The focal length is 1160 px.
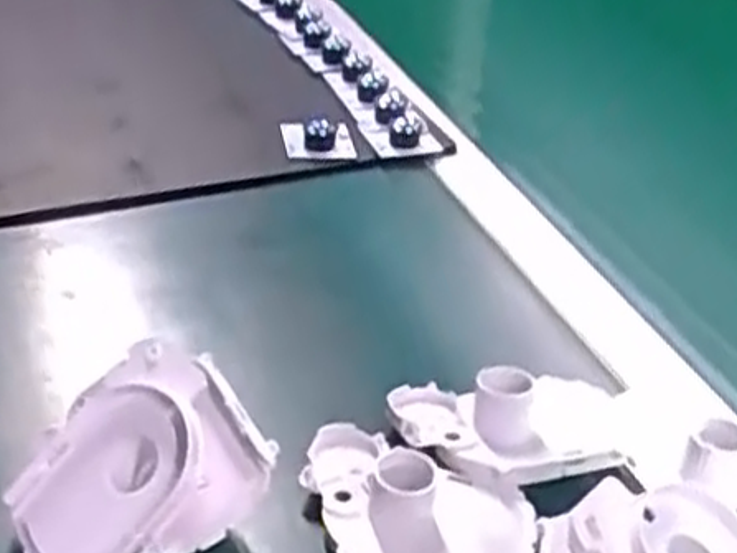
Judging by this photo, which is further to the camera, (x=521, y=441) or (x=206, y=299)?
(x=206, y=299)

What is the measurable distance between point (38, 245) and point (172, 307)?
0.10m

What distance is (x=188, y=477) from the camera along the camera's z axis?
430mm

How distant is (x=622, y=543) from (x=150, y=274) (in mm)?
292

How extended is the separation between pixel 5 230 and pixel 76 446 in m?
0.22

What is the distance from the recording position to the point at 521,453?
0.51 metres

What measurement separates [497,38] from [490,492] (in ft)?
3.57

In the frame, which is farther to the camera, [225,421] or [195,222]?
[195,222]

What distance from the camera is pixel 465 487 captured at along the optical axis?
492 millimetres

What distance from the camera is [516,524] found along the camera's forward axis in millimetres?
477

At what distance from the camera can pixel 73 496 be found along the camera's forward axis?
1.485 ft

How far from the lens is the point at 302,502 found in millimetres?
492

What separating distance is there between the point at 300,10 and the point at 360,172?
18.6cm

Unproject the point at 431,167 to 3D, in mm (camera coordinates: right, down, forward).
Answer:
(39, -68, 729)

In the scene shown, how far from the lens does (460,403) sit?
0.53 metres

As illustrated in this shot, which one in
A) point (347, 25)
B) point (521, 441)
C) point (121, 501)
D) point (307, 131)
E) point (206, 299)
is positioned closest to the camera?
point (121, 501)

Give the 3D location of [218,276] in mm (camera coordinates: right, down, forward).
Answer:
(-78, 0, 603)

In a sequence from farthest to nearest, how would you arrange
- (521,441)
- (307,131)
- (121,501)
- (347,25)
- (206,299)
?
(347,25) → (307,131) → (206,299) → (521,441) → (121,501)

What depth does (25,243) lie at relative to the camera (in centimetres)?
63.6

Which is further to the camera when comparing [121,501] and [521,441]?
[521,441]

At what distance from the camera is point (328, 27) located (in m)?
0.82

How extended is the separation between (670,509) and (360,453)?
0.424ft

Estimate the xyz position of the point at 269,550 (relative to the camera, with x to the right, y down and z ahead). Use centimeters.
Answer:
(-4.1, 11.3, 47.4)
